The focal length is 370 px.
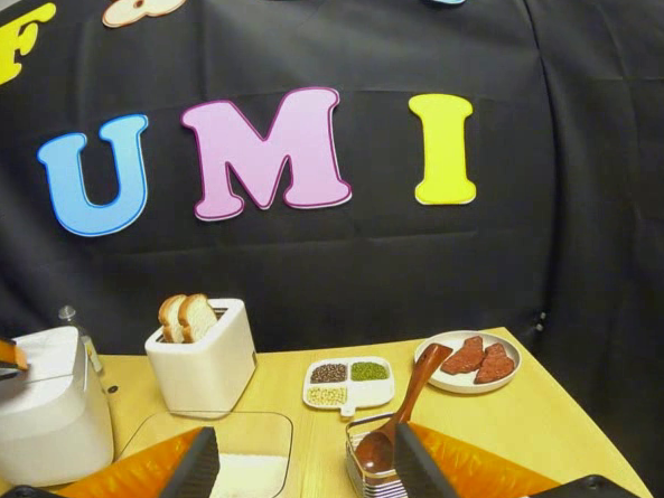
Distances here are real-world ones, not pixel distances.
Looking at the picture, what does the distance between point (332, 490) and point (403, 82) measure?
3.012 feet

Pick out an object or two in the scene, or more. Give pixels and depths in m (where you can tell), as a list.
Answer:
- wire holder [366,484]
- toaster [198,366]: 0.499 m
- plate [491,385]: 0.510 m
- wooden spoon [394,417]
- small divided dish [346,381]: 0.603 m

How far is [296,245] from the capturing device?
82.4cm

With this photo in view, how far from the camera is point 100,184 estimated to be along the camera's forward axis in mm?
727

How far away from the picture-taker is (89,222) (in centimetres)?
74.1

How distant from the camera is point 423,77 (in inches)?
30.48

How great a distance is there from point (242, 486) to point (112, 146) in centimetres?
83.5

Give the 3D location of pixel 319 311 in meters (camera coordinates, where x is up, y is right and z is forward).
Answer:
(-0.171, -0.029, 0.856)

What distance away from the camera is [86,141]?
2.271ft

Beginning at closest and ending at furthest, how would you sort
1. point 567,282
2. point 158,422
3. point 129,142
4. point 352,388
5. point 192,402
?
point 158,422, point 192,402, point 352,388, point 129,142, point 567,282

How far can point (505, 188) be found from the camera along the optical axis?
0.831 meters

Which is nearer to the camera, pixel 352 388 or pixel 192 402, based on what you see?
pixel 192 402

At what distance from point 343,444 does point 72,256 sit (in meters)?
0.808

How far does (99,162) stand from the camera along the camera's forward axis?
0.715 m

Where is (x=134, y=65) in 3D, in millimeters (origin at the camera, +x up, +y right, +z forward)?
(527, -466, 676)

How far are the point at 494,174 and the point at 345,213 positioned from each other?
1.305 feet

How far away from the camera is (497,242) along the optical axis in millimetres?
856

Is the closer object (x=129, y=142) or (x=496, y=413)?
(x=496, y=413)
